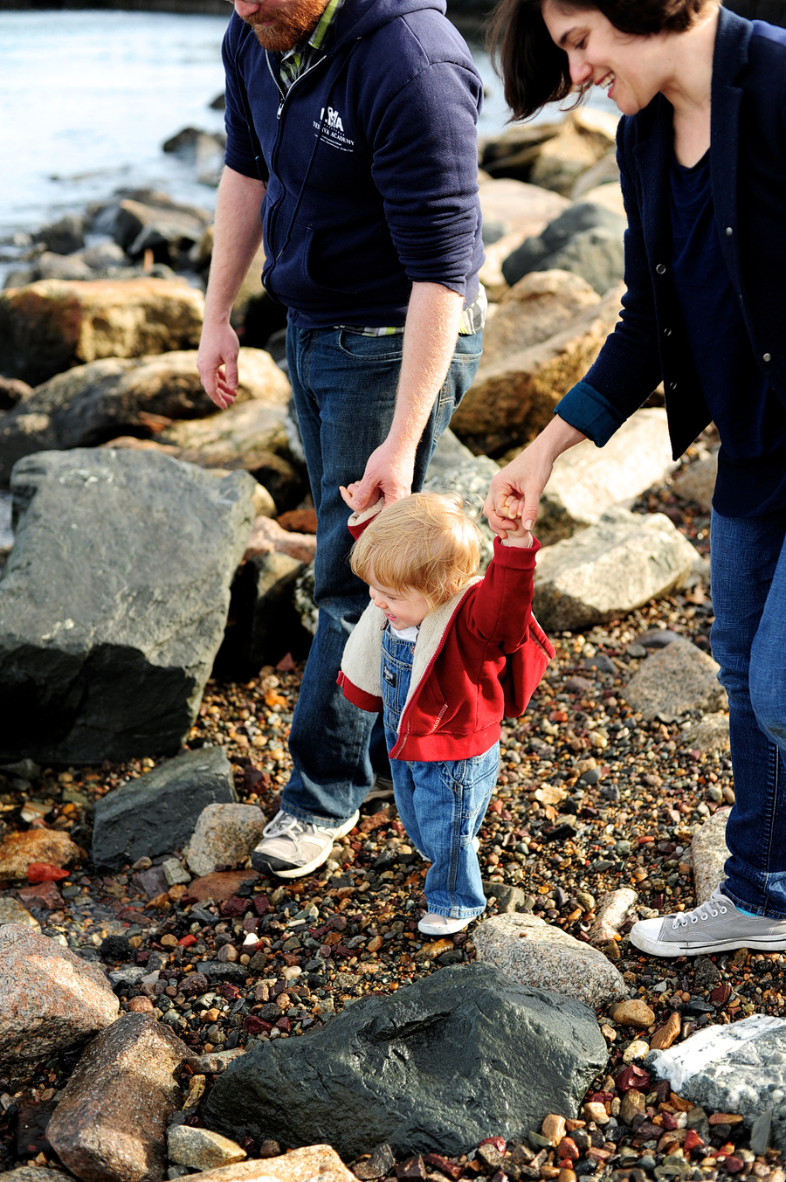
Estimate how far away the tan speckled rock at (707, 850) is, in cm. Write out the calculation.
Endpoints: (729, 807), (698, 905)
True size ≈ 27.0 cm
Size in the image = √((729 − 698)² + (905 − 807)²) = 103 px
Focal length ≈ 1040 px
Distance from the camera = focal length × true size / size in the image = 1040 × 27.0 / 103 = 272.6 cm
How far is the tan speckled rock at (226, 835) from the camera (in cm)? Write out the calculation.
Endpoints: (190, 837), (261, 837)
True size ≈ 21.5 cm
Size in the image = 261 − 190 = 71 px
Distance from the camera = focal length × true size / size in the image = 1040 × 21.5 / 71 = 314.9 cm
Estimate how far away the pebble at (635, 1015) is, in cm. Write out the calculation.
Endpoints: (610, 1008), (655, 1017)
True size ≈ 10.2 cm
Size in the image = √((655 − 610)² + (1017 − 1008)²) = 46 px
Distance from the camera = focal length × true size / size in the image = 1040 × 10.2 / 46 = 230.6 cm
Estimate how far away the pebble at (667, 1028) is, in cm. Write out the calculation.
Endpoints: (680, 1014), (650, 1048)
True size ≈ 9.9 cm
Size in the image = √((680 − 650)² + (1048 − 1014)²) = 45 px
Distance from the camera = focal length × true size / size in the image = 1040 × 9.9 / 45 = 228.8 cm
